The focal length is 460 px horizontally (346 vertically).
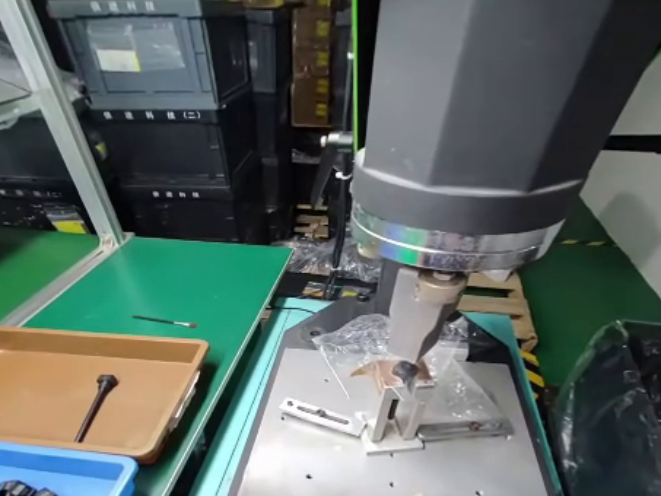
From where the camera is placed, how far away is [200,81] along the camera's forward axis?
4.540 ft

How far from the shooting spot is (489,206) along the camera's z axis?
273 millimetres

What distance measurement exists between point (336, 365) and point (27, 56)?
83.1cm

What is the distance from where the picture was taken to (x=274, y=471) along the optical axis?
48.3cm

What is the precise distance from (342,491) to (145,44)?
4.666ft

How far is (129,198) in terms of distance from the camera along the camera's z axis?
158.8cm

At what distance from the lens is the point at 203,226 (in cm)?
164.9

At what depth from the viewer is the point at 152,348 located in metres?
0.631

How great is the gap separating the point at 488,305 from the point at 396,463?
4.403 ft

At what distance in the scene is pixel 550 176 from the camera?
0.891 ft

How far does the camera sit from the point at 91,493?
0.434m

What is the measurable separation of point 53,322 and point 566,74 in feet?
2.826

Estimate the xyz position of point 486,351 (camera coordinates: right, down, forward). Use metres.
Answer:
(0.258, 0.223, 0.729)

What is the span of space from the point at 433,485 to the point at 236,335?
16.90 inches

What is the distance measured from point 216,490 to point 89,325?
451 mm

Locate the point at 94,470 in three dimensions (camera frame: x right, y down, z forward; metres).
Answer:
(-0.286, 0.348, 0.468)

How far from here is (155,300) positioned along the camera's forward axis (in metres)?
0.887

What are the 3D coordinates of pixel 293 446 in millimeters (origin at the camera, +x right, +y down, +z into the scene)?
(-47, 336, 525)
